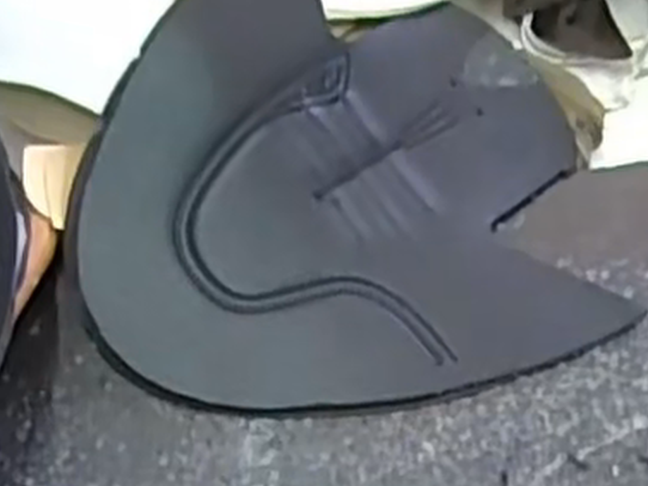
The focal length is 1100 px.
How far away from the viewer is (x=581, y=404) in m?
0.34

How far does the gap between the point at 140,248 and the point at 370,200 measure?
3.14 inches

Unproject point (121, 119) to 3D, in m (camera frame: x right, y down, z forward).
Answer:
(-0.069, -0.042, 0.384)

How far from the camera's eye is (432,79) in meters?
0.40

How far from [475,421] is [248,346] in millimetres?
77

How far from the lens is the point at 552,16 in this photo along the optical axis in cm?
43.6

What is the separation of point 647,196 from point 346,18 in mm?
126

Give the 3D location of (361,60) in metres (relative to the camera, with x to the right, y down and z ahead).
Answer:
(0.014, -0.065, 0.401)

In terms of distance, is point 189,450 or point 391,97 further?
point 391,97

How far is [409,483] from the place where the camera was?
13.15 inches

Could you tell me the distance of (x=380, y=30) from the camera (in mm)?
407

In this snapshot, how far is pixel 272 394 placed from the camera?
13.85 inches

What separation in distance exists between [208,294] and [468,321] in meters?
0.09

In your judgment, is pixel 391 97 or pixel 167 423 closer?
pixel 167 423

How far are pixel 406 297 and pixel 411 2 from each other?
0.389ft

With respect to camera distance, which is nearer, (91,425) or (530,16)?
(91,425)

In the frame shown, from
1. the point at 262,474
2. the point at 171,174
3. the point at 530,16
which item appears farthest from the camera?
the point at 530,16

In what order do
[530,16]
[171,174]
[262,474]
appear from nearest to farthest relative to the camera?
[262,474]
[171,174]
[530,16]

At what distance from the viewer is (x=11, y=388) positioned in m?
0.36

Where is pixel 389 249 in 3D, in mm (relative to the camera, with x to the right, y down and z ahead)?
(22, 2, 374)

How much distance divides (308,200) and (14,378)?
11.4 centimetres

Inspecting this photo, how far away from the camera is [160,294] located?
1.200ft

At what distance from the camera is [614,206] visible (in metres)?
0.38
